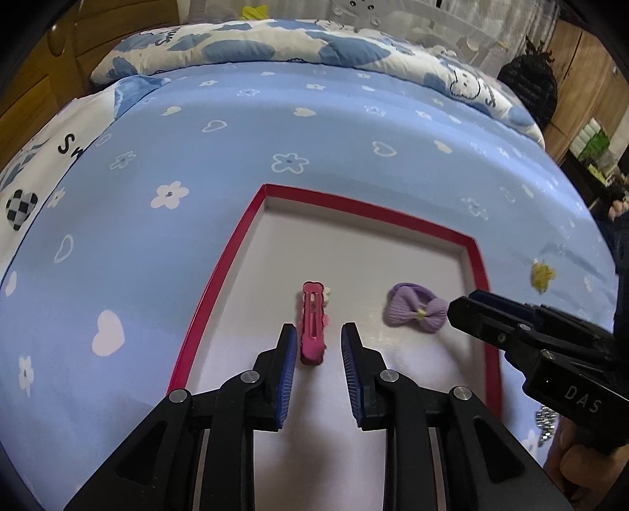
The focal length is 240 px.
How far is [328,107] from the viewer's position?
1.164 ft

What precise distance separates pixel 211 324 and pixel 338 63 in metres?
0.796

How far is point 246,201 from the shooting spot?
8.59 inches

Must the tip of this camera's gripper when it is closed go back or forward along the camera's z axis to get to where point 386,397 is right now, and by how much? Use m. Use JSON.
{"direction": "back", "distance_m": 0.060}

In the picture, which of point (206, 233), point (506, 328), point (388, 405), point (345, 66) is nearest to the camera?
point (388, 405)

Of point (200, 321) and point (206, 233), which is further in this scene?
point (206, 233)

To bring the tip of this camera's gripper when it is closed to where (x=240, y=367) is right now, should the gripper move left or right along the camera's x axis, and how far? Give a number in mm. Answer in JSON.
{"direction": "left", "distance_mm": 50}

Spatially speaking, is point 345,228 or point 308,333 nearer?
point 308,333

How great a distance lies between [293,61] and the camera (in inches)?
20.80

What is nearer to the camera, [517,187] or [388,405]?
[388,405]

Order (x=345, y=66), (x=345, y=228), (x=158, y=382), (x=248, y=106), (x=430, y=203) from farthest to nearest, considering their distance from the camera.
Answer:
(x=345, y=66), (x=248, y=106), (x=430, y=203), (x=345, y=228), (x=158, y=382)

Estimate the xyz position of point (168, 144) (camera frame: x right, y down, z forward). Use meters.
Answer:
(-0.210, -0.175, 0.258)

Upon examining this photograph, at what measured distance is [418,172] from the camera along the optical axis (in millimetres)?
287

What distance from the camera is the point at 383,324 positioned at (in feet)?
0.568

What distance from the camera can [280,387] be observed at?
7.7cm

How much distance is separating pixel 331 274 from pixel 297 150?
17.3cm

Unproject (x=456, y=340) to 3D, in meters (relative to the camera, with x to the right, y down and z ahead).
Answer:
(0.115, 0.059, 0.171)

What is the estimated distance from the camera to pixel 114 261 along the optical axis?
6.42 inches

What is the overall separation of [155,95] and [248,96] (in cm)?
26.1

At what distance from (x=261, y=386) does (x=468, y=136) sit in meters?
0.617

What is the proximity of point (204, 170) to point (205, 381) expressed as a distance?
217 mm

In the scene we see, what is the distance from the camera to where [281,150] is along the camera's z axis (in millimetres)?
267

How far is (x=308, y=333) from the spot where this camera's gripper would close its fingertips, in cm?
2.2

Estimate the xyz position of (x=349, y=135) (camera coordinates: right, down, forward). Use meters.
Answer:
(0.046, -0.193, 0.309)

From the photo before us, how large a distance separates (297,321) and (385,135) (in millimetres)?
316

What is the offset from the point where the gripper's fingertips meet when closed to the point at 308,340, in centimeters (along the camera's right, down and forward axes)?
(-0.6, 1.0, 1.7)

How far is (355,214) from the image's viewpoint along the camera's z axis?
212 millimetres
